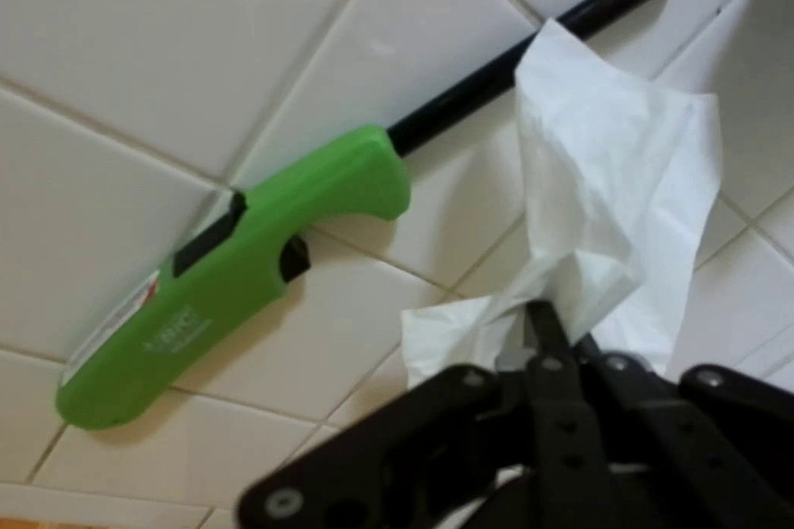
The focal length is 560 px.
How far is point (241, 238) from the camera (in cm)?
19.2
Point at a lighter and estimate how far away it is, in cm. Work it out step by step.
Pixel: (336, 172)
Edge pixels: (195, 236), (255, 314)
Apparent span = sqrt((255 - 195)^2 + (314 - 236)^2) = 98 px
Actual span: about 3.6 cm
Distance = focal length * actual span / apparent span = 560 * 3.6 / 98 = 20.6 cm
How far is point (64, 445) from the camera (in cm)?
27.2
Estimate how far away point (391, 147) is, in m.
0.191
